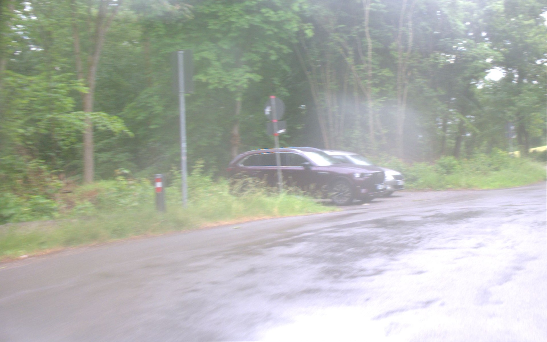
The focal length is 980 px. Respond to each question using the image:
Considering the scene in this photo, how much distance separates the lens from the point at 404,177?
102ft

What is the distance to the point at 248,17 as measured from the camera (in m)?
41.9

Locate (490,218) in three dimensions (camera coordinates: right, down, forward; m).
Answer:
(4.22, 0.98, 18.81)

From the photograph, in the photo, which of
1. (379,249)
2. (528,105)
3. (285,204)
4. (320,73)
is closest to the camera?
(379,249)

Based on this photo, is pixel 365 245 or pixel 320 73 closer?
pixel 365 245

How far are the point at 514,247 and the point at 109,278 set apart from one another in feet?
19.8

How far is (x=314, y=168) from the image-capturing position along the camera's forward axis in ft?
95.1

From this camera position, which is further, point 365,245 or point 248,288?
point 365,245

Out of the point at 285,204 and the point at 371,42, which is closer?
the point at 285,204

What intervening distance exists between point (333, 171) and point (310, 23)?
16010mm

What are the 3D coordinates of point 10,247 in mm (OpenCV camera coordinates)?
(-3662, 1118, 13697)

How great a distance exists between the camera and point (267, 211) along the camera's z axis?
817 inches

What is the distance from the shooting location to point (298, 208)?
2222 centimetres

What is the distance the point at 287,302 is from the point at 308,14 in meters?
39.0

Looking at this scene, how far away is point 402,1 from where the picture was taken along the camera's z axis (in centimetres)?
5001

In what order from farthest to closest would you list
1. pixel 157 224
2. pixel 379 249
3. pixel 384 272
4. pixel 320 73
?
pixel 320 73, pixel 157 224, pixel 379 249, pixel 384 272

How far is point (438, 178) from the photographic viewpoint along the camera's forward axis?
36.9 m

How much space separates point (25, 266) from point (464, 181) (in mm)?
26436

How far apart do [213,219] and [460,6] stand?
1279 inches

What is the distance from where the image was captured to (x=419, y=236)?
15553 millimetres

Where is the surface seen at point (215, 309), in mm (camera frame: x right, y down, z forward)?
(-523, 1313, 9102)

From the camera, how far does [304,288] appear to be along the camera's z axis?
34.1 feet

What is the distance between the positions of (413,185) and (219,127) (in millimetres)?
9956
